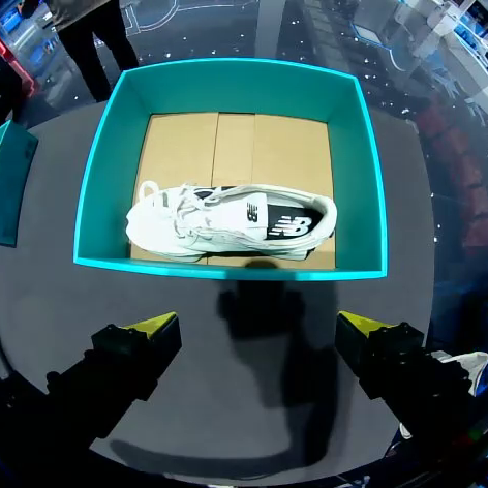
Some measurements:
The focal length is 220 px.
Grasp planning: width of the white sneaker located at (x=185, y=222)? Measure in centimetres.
7.5 cm
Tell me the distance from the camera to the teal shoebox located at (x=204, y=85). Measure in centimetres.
28.6 cm
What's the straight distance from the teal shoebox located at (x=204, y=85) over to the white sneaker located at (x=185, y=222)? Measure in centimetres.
23.2 cm
